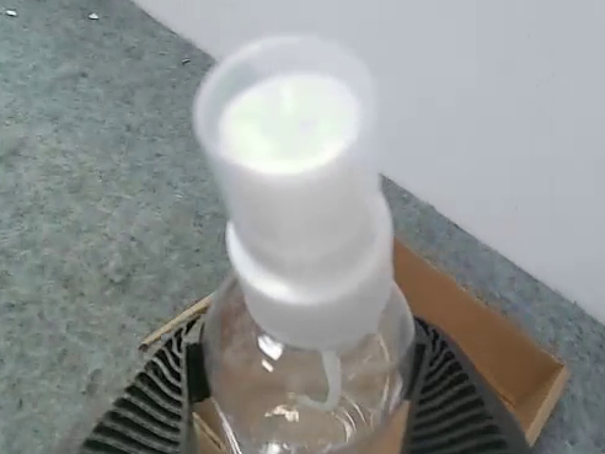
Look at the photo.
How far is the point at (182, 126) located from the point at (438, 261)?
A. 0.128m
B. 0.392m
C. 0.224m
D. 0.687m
C
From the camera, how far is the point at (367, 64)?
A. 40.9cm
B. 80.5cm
A
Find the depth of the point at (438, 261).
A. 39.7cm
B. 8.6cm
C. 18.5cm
A
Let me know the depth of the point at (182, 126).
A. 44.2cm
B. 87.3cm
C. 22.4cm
A
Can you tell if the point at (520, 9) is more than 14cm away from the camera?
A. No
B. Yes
B
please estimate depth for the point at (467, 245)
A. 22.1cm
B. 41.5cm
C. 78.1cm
B
